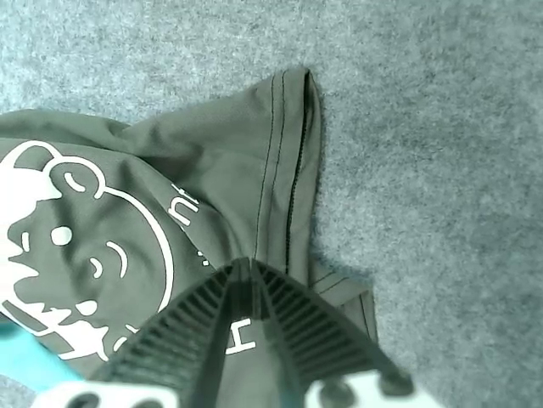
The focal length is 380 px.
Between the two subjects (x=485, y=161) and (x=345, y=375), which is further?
(x=485, y=161)

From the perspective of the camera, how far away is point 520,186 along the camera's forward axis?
21.9 centimetres

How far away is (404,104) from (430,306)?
0.396 ft

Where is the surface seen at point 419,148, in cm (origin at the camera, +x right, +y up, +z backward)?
(8.6, 3.2, -22.1)

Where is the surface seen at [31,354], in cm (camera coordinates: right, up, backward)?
(-13.6, -8.5, -21.8)

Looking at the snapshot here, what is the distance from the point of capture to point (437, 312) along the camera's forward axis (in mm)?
231

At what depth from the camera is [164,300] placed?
0.676 ft

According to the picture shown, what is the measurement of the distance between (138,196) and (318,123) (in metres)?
0.108

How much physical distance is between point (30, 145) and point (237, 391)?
0.174m

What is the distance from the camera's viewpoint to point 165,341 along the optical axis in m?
0.091

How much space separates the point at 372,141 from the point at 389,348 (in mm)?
126

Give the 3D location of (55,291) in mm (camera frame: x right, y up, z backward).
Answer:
(-111, -44, -198)

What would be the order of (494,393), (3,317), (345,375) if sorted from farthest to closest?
(494,393) > (3,317) > (345,375)

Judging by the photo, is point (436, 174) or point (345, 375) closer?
point (345, 375)

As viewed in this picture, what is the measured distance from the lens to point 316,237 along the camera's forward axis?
0.231 metres

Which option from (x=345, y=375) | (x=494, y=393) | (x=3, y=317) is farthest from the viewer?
(x=494, y=393)

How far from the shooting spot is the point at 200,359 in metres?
0.085

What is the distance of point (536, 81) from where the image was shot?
21.2 centimetres

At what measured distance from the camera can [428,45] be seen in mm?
214

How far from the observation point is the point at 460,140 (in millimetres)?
219

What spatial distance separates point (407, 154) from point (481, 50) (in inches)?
2.69

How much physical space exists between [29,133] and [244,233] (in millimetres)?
127
